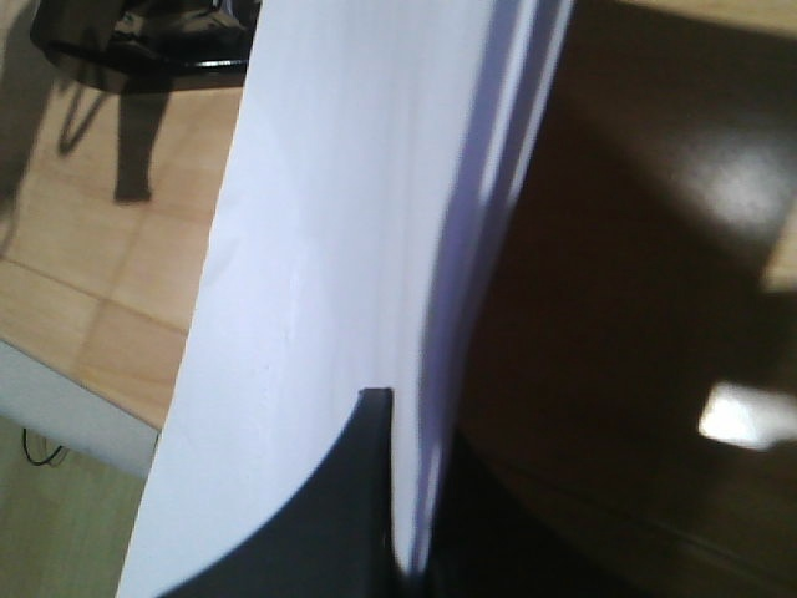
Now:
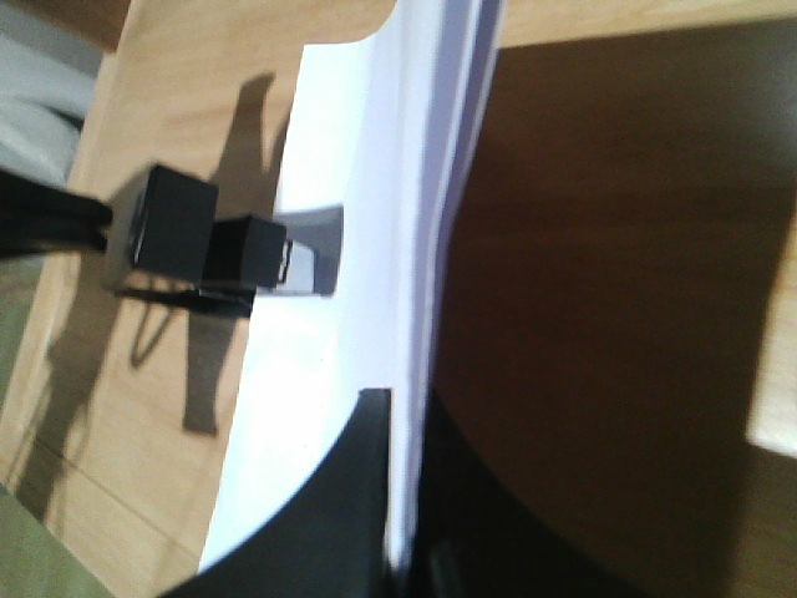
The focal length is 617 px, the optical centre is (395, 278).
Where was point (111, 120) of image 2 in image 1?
out of view
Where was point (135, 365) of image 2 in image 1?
[64, 152]
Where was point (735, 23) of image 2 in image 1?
out of view
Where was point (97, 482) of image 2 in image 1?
[26, 265]
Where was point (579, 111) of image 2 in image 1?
out of view
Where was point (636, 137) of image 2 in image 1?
out of view
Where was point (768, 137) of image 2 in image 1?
out of view
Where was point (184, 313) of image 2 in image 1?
[116, 95]
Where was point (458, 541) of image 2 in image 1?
on the gripper
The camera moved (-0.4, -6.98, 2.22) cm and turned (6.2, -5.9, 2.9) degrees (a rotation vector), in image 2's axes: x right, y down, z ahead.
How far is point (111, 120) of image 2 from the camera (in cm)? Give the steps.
Same point in image 1: out of view, so can't triangulate
Depth by eye ≈ 43.1 cm
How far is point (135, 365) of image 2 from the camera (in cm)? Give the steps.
Same point in image 1: (64, 152)
Lens distortion: small
Without the rotation = (64, 152) rotated by (-6.2, 5.9, -2.9) degrees = (142, 239)
Parallax in y = 239 − 365 = -126 px
Pixels from centre = 239 − 278 = -39 px
Depth = (focal length × move down − pixels from centre × move ahead) / parallax = (617 × (-6.98) − (-39) × 2.22) / (-126) = (-4306.66 − (-86.58)) / (-126) = -4220.08 / (-126) = 33.5 cm
